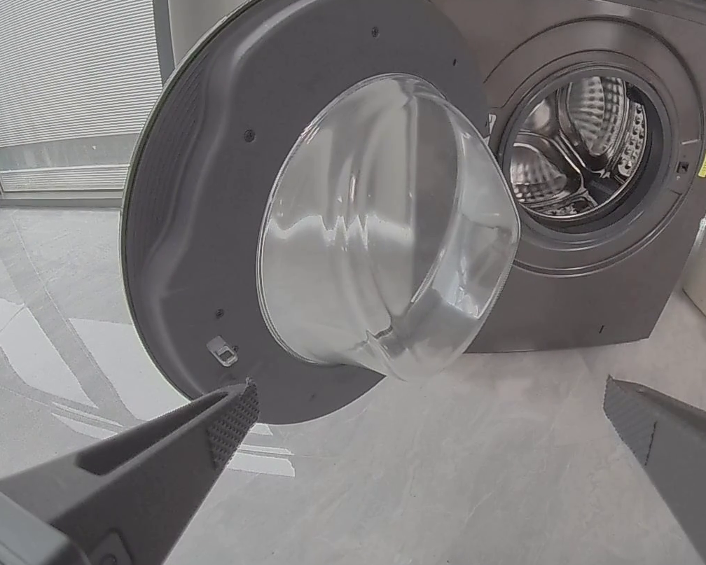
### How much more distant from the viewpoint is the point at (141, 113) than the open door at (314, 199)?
around 100.9 cm

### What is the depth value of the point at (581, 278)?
around 63.6 cm

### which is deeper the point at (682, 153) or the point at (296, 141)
the point at (682, 153)

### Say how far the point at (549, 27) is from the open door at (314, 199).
around 42.9 cm

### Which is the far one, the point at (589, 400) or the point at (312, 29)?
the point at (589, 400)

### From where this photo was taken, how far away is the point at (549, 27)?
around 37.5 cm

